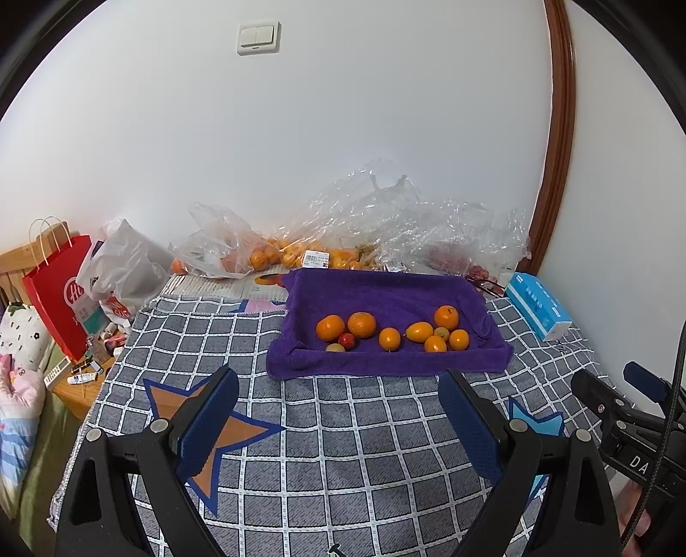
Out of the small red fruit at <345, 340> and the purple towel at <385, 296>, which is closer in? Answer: The small red fruit is in front.
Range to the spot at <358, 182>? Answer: The camera is 0.463 metres from the spot at <358, 182>.
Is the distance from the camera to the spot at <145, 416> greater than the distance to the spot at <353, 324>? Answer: No
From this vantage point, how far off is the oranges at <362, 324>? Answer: The oranges at <362, 324> sits about 0.376 metres away.
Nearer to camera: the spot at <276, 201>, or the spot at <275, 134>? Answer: That's the spot at <275, 134>.
